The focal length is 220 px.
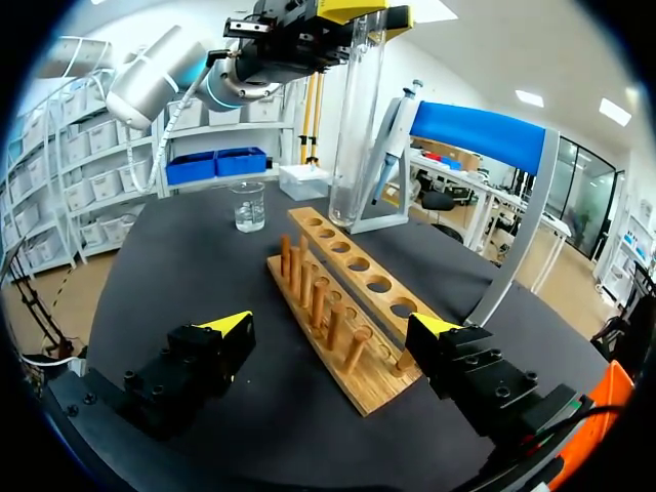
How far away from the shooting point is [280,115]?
6.037 ft

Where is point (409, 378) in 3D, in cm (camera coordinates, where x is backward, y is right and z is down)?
(-16.1, 7.1, 12.9)

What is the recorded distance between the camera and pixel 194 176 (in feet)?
4.496

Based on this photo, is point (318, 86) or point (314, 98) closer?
point (318, 86)

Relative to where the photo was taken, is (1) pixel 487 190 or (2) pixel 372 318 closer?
(2) pixel 372 318

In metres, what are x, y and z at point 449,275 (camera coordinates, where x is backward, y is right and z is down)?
(-0.326, 0.199, 0.061)

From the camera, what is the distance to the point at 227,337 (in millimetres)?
78

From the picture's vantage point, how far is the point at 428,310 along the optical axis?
0.148 meters

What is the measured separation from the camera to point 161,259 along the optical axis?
0.288m

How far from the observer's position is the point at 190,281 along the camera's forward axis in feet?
0.852

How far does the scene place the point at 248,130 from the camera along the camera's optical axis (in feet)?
6.358

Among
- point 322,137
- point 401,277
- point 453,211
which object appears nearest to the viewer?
point 401,277

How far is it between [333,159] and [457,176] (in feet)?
5.065

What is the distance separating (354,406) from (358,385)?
2.2 centimetres

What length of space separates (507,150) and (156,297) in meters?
0.500

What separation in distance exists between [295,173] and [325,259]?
0.967 feet

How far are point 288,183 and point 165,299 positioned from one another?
0.426 m

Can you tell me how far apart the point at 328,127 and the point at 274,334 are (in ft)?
8.403

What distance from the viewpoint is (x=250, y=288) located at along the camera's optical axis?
0.267 metres

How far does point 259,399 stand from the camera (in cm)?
14.5

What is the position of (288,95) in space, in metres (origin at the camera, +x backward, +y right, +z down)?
(-1.726, -0.422, -1.386)

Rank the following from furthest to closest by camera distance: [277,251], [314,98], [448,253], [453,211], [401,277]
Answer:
[453,211]
[314,98]
[448,253]
[277,251]
[401,277]

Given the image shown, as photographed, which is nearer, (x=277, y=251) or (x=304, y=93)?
(x=277, y=251)
